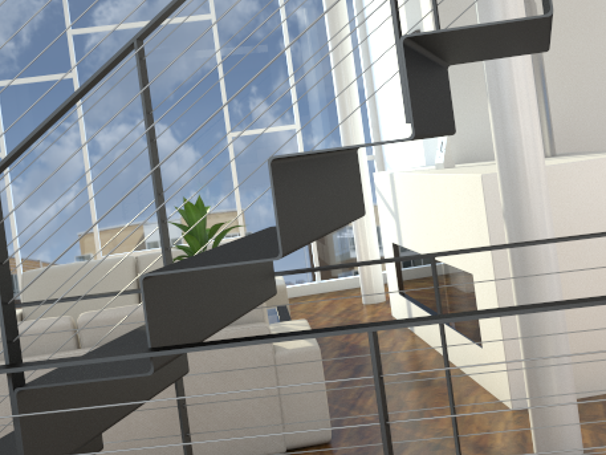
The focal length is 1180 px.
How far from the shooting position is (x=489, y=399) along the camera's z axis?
14.4ft

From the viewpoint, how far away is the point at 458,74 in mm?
6078

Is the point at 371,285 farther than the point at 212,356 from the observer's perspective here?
Yes

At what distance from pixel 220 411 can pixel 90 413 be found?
170 centimetres

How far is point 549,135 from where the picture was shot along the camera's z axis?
17.1 ft

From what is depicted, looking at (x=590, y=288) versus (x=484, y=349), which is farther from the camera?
(x=484, y=349)

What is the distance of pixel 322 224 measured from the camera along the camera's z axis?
2316mm

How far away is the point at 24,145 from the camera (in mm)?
2964

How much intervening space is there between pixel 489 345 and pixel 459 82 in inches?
81.6

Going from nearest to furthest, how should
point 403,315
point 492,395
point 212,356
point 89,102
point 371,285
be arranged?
1. point 212,356
2. point 492,395
3. point 403,315
4. point 371,285
5. point 89,102

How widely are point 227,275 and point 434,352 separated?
3165mm

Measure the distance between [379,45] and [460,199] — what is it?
11.7ft

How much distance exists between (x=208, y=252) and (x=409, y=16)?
4.66m

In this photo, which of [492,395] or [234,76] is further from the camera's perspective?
[234,76]

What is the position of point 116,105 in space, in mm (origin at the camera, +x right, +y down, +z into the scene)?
(-1316, -867, 8416)

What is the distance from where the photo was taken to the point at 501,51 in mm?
2501

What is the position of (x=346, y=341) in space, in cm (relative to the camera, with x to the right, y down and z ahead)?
(23, 60, 622)

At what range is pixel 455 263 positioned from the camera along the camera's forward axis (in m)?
4.82

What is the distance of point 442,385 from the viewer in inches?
188

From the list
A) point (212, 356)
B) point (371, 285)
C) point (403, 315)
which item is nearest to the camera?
point (212, 356)

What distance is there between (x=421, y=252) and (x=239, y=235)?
3088 mm

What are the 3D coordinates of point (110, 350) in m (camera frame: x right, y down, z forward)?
(-0.37, 0.24, 2.35)

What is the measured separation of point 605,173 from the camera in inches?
164
